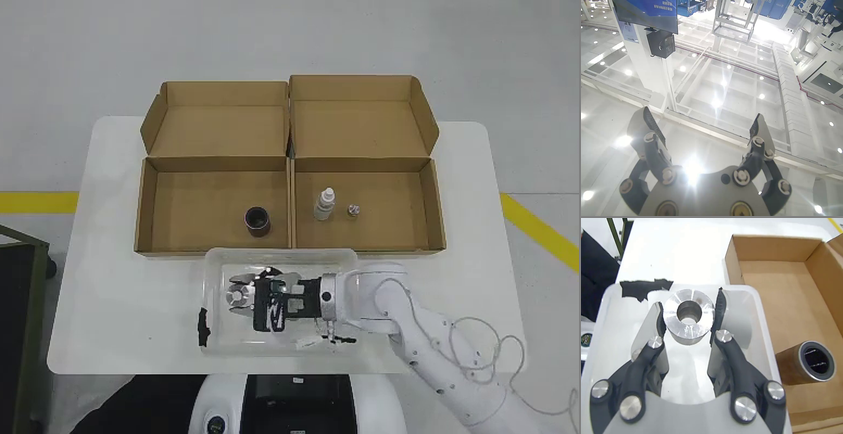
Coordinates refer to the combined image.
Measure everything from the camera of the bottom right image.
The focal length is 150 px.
Query: Say which is more distant from the camera: the spot at [815, 374] or the spot at [823, 319].
Result: the spot at [823, 319]
Query: Camera distance of the spot at [767, 396]? Don't use digits.
Result: eight centimetres
Query: Ranking the spot at [825, 354] and the spot at [759, 235] by distance from the camera, which comes out farther?
Result: the spot at [759, 235]
Query: What depth does the camera see the white plastic bin near [761, 320] at? Don't use digits.
Result: nineteen centimetres
